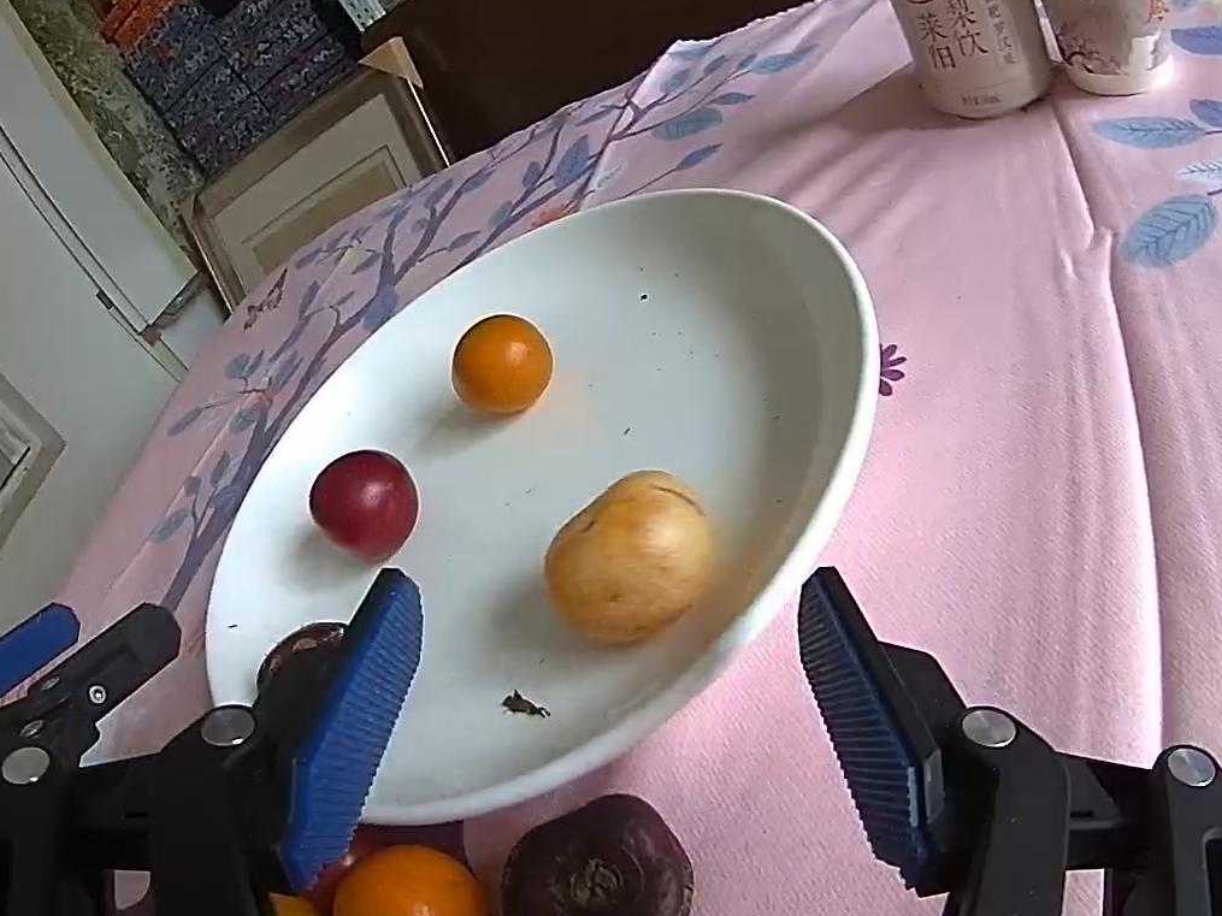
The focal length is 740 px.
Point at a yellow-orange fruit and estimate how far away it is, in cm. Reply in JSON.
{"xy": [630, 573], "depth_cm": 15.9}
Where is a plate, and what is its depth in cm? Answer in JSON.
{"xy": [706, 320], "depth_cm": 26.6}
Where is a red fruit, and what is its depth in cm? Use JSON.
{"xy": [365, 503], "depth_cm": 23.9}
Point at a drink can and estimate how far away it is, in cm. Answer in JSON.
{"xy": [964, 13], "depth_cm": 24.7}
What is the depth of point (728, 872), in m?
0.13
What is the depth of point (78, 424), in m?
1.14
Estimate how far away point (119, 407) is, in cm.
122.9
